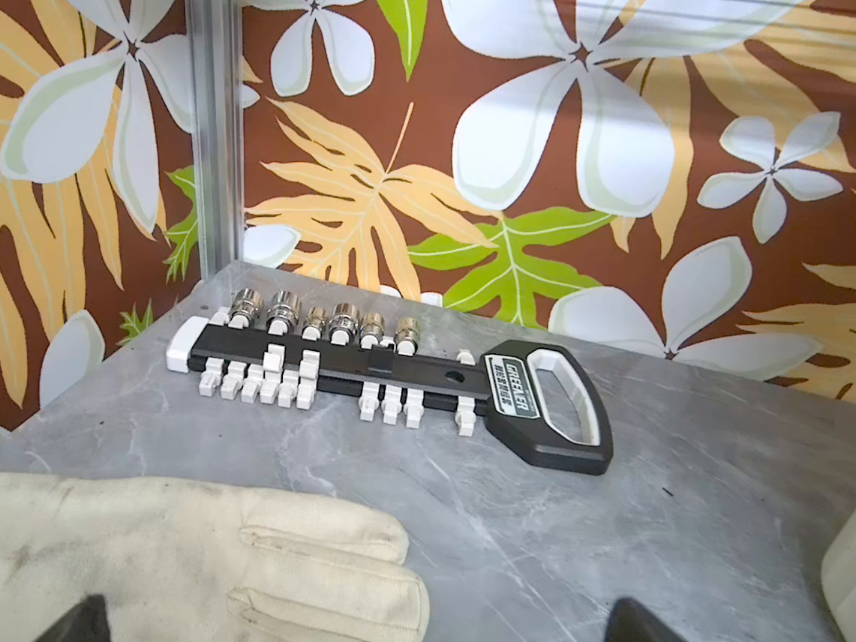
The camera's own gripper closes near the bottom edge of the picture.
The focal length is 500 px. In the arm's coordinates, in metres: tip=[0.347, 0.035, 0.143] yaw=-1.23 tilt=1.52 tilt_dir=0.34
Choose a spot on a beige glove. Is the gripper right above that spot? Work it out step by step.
Beige glove: at (259, 587)
Going straight down, the gripper lands: below the image
Offset right in the image ≈ -0.028 m
Offset up in the image ≈ 0.092 m
Image right, in the arm's axes = (cos(yaw), sin(yaw)) = (cos(-1.23), sin(-1.23)) = (0.334, -0.942)
Image up, in the arm's axes = (-sin(yaw), cos(yaw)) = (0.942, 0.334)
Move = offset right * image right + offset up * image up = -0.028 * (0.334, -0.942) + 0.092 * (0.942, 0.334) = (0.077, 0.057) m
Goal = tip + move = (0.347, 0.035) + (0.077, 0.057) = (0.424, 0.092) m
Length of the move = sqrt(0.077^2 + 0.057^2) = 0.096 m
Lined up (within 0.02 m)? 0.096 >= 0.02, so no
